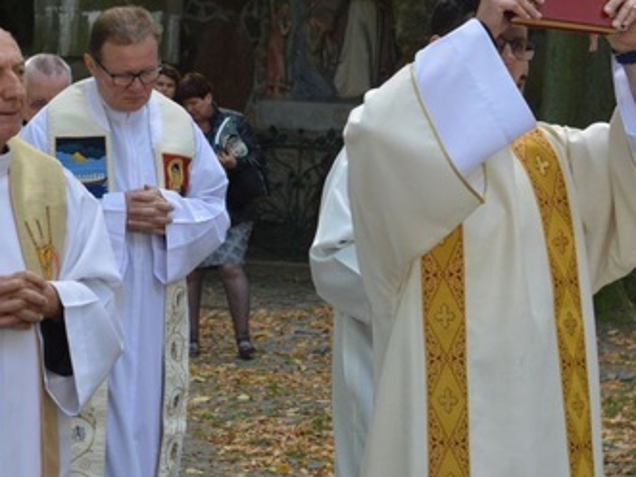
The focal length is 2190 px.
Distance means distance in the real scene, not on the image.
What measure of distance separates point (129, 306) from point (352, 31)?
15.8 meters

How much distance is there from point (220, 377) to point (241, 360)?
2.52 ft

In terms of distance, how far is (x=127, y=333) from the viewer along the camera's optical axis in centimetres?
718

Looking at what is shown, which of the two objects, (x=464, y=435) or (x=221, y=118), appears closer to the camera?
(x=464, y=435)

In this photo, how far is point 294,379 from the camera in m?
13.9

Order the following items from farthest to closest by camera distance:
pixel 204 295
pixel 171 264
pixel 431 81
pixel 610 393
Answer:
1. pixel 204 295
2. pixel 610 393
3. pixel 171 264
4. pixel 431 81

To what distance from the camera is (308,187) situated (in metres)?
21.8

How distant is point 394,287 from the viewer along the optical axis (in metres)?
5.07

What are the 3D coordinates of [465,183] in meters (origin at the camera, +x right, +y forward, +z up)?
(0.32, 4.80, 0.12)

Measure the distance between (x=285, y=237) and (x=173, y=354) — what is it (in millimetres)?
14377

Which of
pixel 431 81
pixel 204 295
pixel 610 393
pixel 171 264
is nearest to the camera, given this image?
pixel 431 81

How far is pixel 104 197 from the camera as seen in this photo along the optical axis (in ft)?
23.6

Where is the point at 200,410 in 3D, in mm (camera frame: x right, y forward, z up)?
(-683, 12745, -1003)

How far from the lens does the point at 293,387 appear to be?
44.6 ft

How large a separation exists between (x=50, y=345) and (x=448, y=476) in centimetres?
101

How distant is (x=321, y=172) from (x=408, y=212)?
16.8 metres

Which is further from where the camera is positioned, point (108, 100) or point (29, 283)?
point (108, 100)

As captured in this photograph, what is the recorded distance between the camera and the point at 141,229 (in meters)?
7.17

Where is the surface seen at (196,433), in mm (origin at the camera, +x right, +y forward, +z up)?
(-663, 11987, -1070)

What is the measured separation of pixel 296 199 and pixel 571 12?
17.1m

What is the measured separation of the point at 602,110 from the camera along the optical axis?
16150mm

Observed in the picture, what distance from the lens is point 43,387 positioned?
524cm
